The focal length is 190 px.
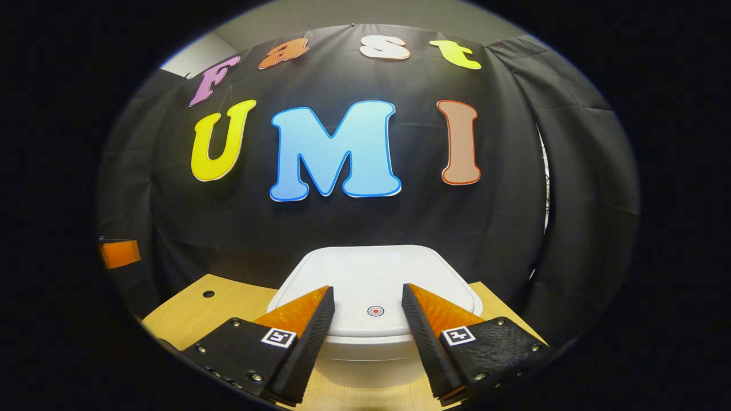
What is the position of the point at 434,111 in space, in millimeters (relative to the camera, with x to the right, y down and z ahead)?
(194, -324, 426)

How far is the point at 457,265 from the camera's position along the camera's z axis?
1.768 feet

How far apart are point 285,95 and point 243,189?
34.7cm

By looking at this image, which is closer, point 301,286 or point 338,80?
point 301,286

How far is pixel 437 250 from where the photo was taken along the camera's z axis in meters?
0.52

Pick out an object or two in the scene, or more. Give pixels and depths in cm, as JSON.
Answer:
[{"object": "white desktop bin", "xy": [368, 308], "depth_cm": 13.5}]

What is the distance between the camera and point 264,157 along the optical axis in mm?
427

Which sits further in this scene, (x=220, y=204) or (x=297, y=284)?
(x=220, y=204)

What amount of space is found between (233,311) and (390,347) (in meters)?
0.56

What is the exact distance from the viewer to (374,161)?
16.66 inches

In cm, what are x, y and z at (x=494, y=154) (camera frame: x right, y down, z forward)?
(41.9, -21.0, 46.3)

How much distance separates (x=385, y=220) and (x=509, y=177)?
46.0 centimetres

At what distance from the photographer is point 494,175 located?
0.48 m

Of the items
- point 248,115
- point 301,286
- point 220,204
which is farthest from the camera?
point 220,204

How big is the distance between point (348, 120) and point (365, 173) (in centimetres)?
16.3

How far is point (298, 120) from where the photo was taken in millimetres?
404

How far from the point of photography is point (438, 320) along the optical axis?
84 mm

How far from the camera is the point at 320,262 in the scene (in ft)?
0.75
